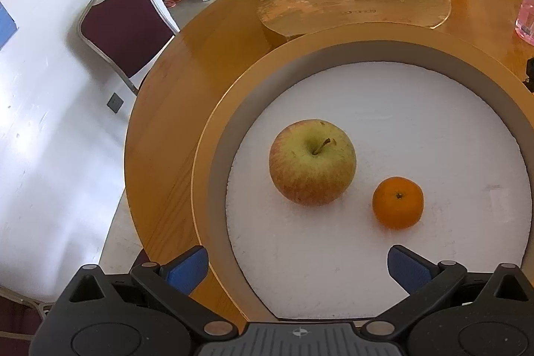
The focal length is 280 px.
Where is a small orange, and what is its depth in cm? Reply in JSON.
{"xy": [397, 201], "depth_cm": 22.5}
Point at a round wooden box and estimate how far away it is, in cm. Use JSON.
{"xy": [309, 54], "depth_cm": 32.0}
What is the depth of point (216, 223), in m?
0.26
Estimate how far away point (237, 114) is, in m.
0.30
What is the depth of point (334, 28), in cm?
31.0
